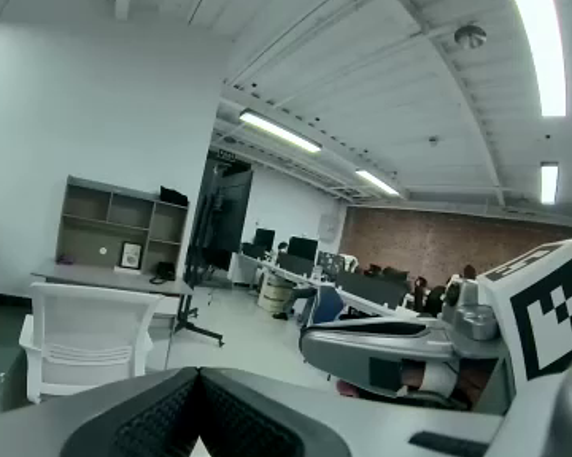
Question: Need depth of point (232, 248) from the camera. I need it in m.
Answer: 1.957 meters.

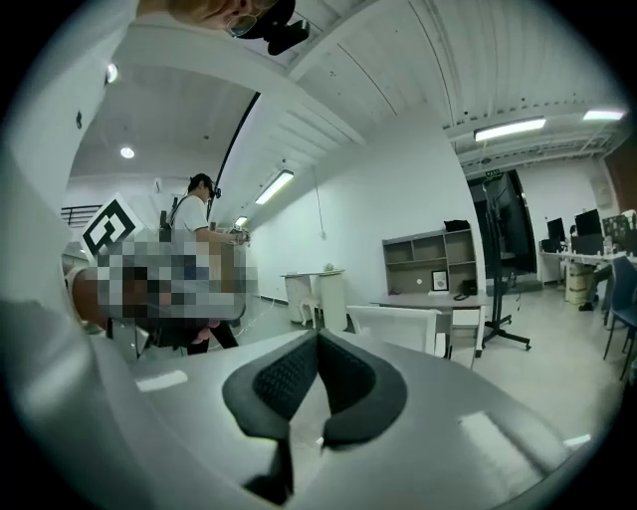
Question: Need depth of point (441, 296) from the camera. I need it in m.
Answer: 1.083 meters.

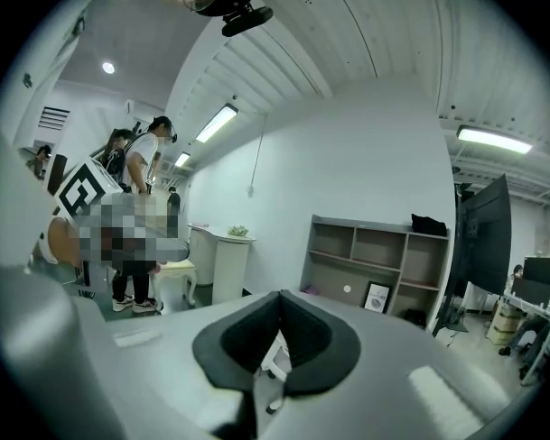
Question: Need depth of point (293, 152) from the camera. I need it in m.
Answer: 1.326 meters.

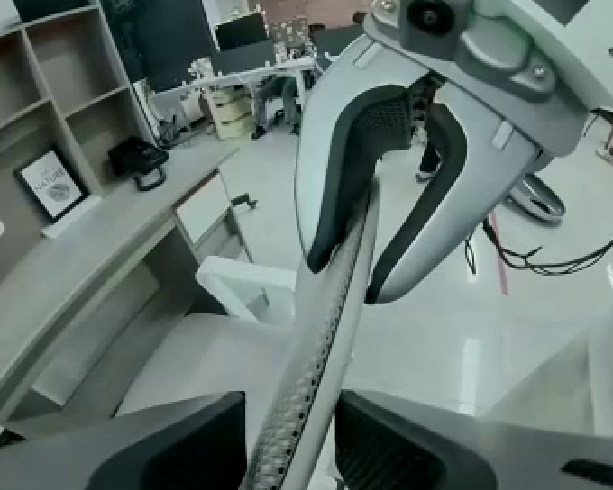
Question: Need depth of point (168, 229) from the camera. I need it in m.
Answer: 0.652 meters.

